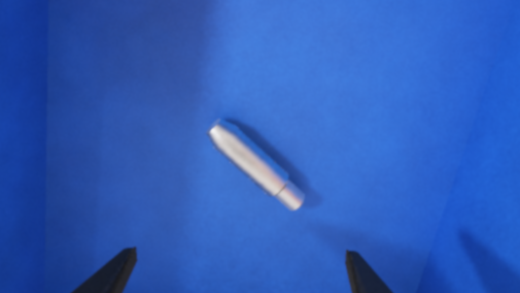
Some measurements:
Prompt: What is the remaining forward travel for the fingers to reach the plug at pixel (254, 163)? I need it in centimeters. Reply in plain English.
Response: To be level with the plug at pixel (254, 163), the gripper must still advance 5.3 cm.

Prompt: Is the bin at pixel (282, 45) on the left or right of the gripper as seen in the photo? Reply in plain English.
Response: Relative to the gripper, the bin at pixel (282, 45) is on the right.

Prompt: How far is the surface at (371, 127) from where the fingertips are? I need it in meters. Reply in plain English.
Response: From the fingertips, the distance to the surface at (371, 127) comes to 0.087 m.

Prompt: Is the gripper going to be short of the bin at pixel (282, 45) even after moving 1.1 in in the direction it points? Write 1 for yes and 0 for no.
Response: 1

